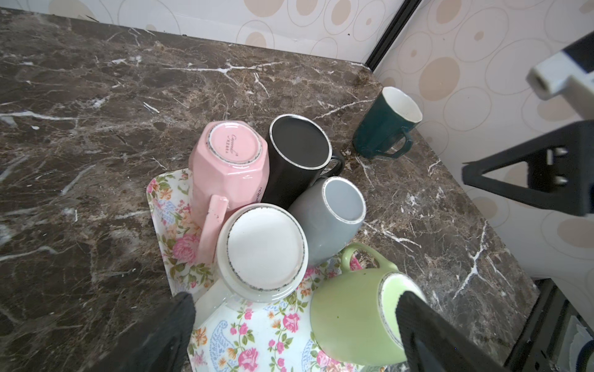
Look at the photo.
Question: How much jaw opening does the dark green mug require (cm)? No need to be exact. Leave out the unit.
Answer: 10

